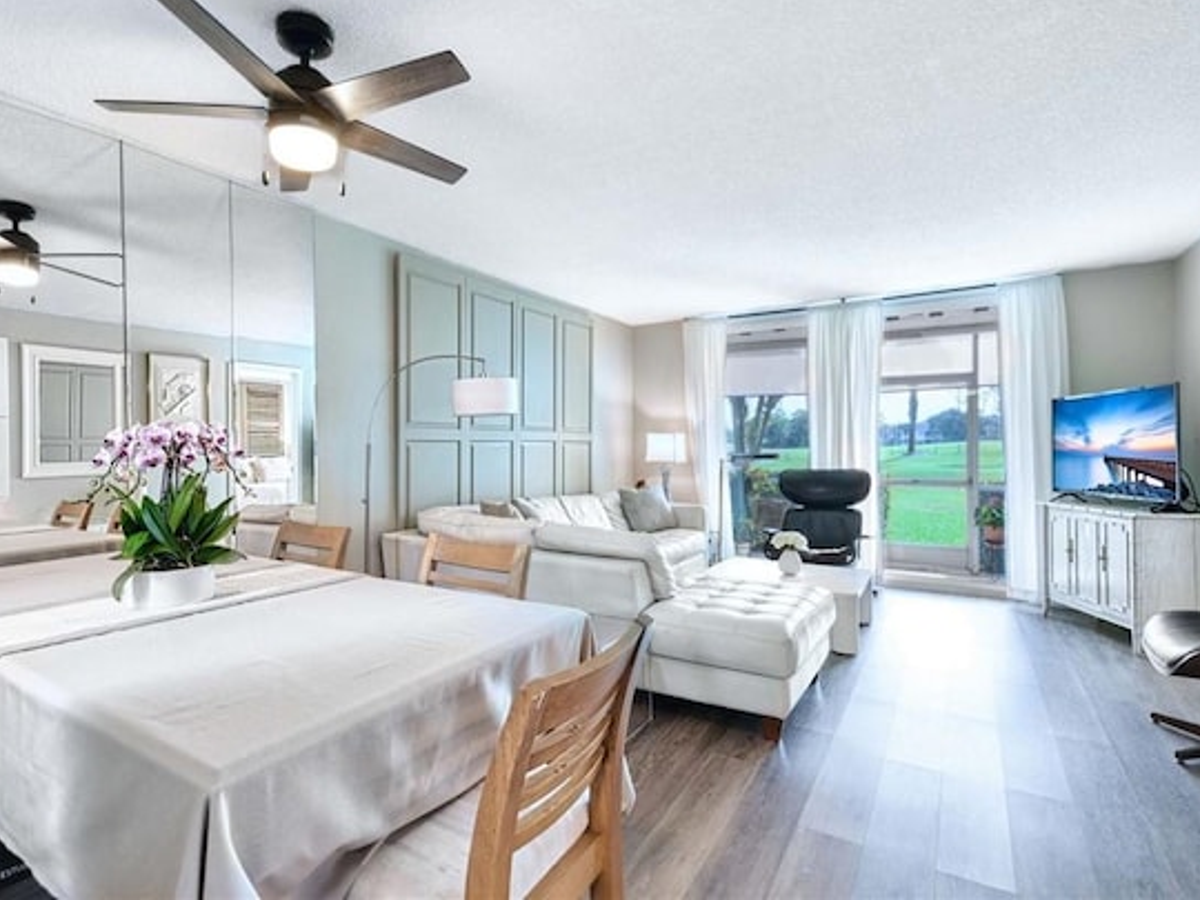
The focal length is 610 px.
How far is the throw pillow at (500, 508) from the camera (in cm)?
400.0
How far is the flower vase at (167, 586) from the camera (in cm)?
154.2
